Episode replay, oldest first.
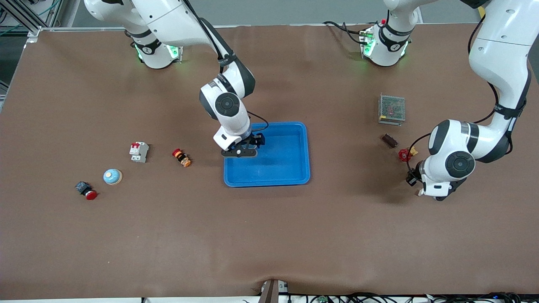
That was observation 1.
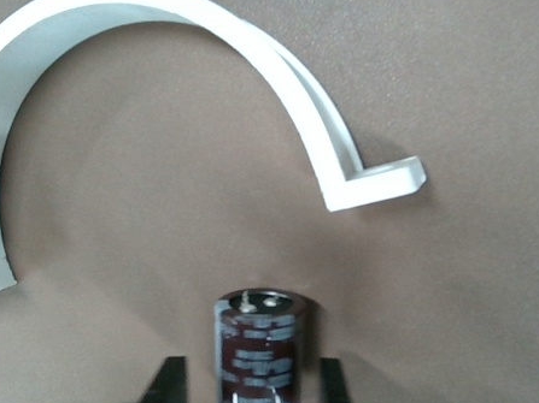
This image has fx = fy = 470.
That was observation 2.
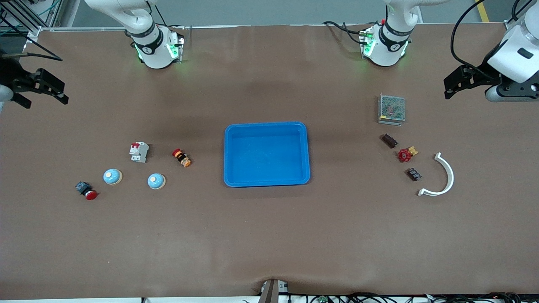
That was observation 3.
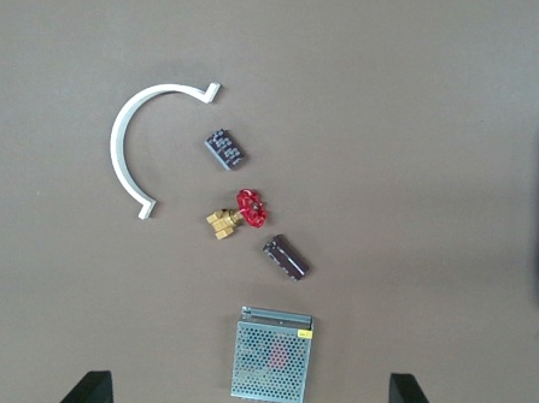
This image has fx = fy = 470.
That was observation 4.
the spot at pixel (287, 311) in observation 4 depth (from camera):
64 centimeters
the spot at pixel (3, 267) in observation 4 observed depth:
66 centimeters
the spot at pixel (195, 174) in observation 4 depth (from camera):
62 centimeters
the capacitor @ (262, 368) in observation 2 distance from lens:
14 centimeters
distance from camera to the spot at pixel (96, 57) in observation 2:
18 centimeters
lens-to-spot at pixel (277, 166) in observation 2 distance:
16 centimeters
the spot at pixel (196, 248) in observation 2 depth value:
17 centimeters
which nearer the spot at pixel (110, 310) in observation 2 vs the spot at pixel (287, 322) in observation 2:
The spot at pixel (287, 322) in observation 2
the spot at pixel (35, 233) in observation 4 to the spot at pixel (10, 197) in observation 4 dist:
6 centimeters
